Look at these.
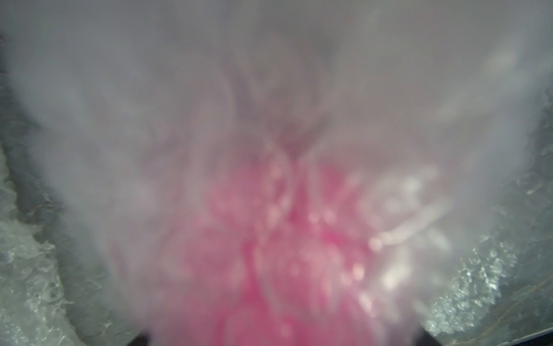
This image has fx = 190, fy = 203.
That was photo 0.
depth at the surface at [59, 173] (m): 0.10
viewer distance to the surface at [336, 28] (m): 0.10
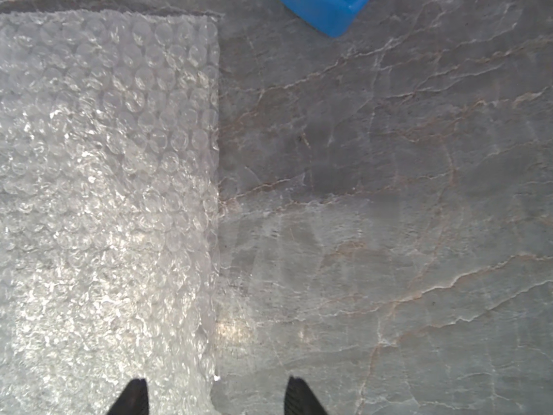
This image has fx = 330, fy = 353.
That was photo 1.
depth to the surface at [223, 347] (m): 0.18
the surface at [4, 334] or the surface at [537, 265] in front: surface at [4, 334]
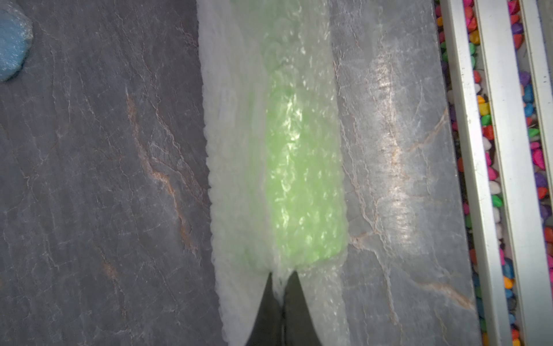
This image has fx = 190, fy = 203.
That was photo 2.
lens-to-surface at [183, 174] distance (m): 0.19
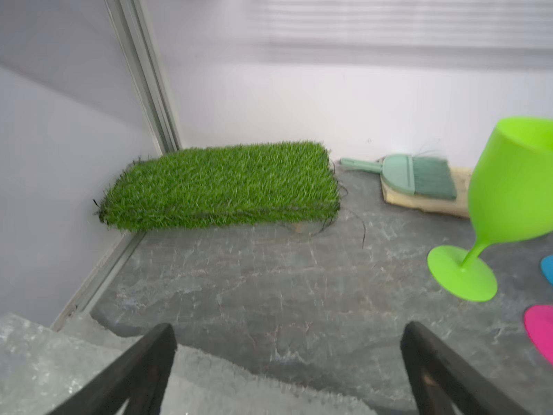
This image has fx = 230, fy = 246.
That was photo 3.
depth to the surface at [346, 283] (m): 0.28
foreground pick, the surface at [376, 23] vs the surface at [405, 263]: surface at [405, 263]
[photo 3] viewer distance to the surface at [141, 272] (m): 0.30
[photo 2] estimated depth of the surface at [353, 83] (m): 0.17
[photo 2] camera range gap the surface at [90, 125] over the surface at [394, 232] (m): 0.06
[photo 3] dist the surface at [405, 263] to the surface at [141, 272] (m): 0.34
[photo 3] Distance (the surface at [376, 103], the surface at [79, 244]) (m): 0.52
